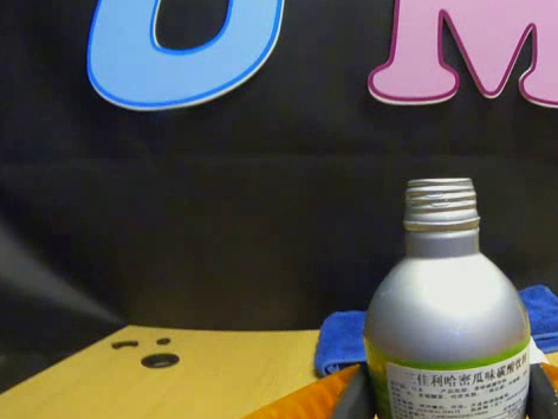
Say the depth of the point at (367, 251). 19.7 inches
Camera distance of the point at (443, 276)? 4.4 inches
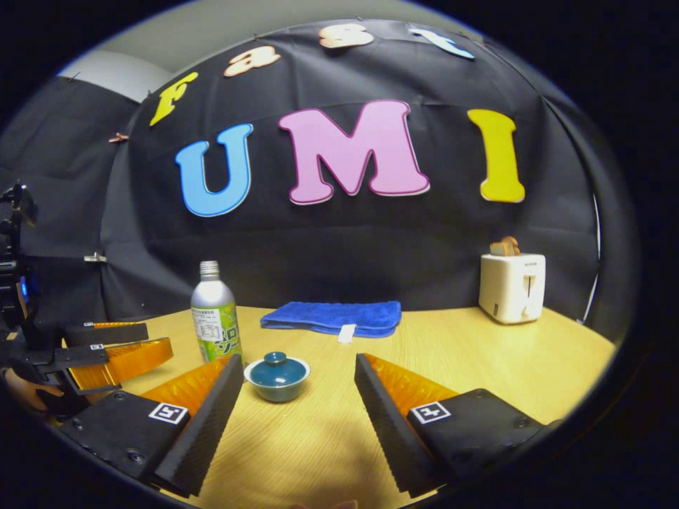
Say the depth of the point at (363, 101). 18.8 inches
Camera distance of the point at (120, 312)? 24.4 inches
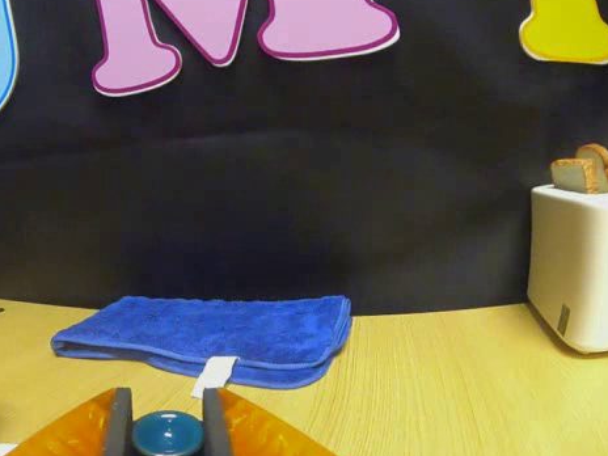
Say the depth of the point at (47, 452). 3.2 inches
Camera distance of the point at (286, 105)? 17.4 inches
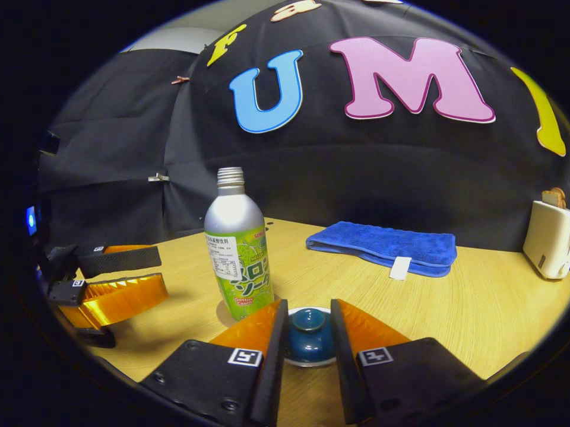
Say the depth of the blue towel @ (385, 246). 14.2 inches
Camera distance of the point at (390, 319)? 6.9 inches
